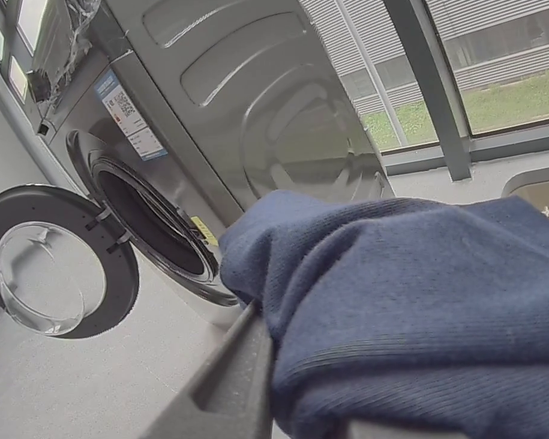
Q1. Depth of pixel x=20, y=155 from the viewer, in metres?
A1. 3.398m

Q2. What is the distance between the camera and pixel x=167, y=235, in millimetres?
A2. 760mm

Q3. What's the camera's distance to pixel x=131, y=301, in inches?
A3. 32.1in

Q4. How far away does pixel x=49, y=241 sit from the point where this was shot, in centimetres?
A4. 66.8cm

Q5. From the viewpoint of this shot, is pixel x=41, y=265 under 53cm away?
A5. No

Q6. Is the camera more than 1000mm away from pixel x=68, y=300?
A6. No

